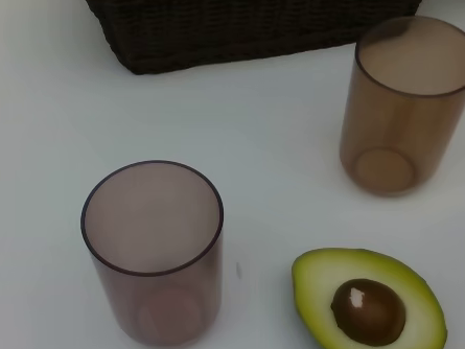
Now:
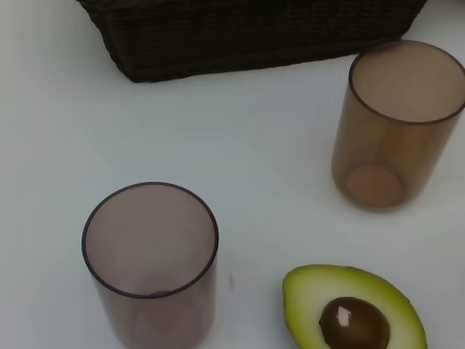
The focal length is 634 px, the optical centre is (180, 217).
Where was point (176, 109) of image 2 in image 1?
[178, 99]
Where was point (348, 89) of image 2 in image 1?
[354, 65]
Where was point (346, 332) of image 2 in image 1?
[360, 315]
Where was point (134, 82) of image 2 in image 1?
[134, 73]
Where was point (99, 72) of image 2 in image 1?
[100, 65]
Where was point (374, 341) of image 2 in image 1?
[390, 323]
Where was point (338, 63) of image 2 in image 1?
[343, 50]
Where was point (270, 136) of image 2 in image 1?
[275, 123]
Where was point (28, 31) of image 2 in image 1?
[28, 27]
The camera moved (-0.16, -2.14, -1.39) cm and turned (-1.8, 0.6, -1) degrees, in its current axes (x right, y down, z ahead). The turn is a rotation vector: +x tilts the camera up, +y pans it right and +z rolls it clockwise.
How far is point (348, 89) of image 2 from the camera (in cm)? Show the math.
Same point in image 1: (354, 65)
Lens distortion: small
Without the rotation = (354, 65) rotated by (1.8, -0.6, 1) degrees = (351, 47)
Shift in y = 47 - 89 = -42 px
Pixels from centre = 47 - 217 = -170 px
Depth = (focal length · move down - pixels from centre · move ahead) / shift = (634 · (-2.14) - (-170) · (-1.39)) / (-42) = (-1356.76 - 236.3) / (-42) = -1593.06 / (-42) = 37.9 cm
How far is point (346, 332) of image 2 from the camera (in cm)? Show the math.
Same point in image 1: (360, 315)
Lens distortion: small
Without the rotation = (360, 315) rotated by (1.8, -0.6, 1) degrees = (351, 297)
Shift in y = 297 - 332 = -35 px
Pixels from centre = 297 - 217 = 80 px
Depth = (focal length · move down - pixels from centre · move ahead) / shift = (634 · (-2.14) - 80 · (-1.39)) / (-35) = (-1356.76 - (-111.2)) / (-35) = -1245.56 / (-35) = 35.6 cm
